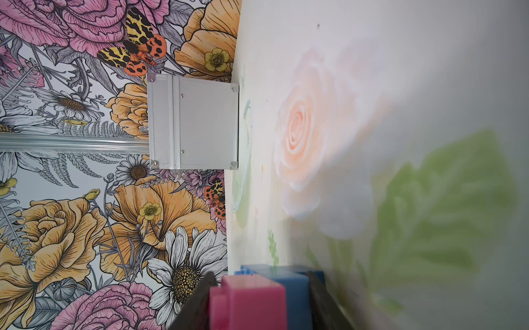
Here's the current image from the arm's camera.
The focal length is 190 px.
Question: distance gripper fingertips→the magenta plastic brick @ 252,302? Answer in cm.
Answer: 3.2 centimetres

